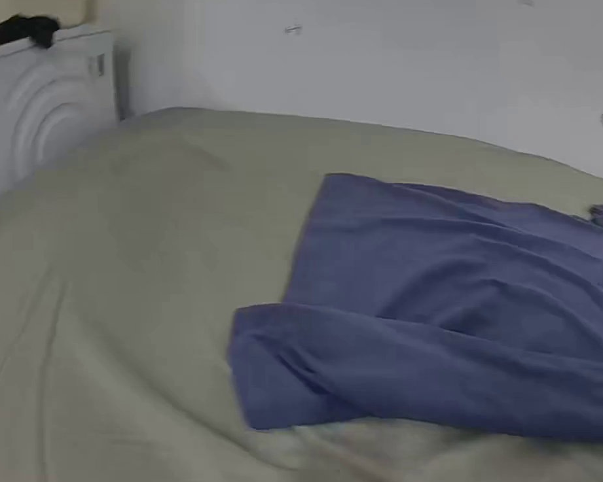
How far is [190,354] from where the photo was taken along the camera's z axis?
257 mm

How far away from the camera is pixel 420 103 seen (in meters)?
1.055

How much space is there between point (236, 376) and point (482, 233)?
0.320 m

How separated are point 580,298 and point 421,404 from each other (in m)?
0.231

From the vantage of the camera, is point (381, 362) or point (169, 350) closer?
point (381, 362)

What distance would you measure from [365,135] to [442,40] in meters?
0.423

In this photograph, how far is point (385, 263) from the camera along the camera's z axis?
0.348 meters

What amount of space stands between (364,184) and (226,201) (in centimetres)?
19.2

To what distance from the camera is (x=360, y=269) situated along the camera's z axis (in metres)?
0.340

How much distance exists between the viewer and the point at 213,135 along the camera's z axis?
2.697 ft

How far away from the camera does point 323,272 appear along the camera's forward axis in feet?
1.107

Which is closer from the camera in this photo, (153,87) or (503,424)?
(503,424)

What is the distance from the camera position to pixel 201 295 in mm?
316

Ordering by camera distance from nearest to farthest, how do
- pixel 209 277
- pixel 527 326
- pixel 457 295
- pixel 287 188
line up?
1. pixel 527 326
2. pixel 457 295
3. pixel 209 277
4. pixel 287 188

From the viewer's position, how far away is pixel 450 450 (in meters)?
0.177

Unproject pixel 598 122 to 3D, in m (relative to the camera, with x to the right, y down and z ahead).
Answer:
(0.859, -0.445, 0.887)

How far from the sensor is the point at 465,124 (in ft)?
3.400

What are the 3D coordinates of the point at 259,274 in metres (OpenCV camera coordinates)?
(-0.038, 0.029, 0.339)

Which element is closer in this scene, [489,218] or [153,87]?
[489,218]

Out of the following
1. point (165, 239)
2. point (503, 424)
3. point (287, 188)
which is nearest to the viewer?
point (503, 424)

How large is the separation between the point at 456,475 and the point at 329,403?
8.7cm

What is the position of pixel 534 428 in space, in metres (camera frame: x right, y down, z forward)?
(0.141, 0.113, 0.175)

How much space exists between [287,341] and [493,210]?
37.4 cm
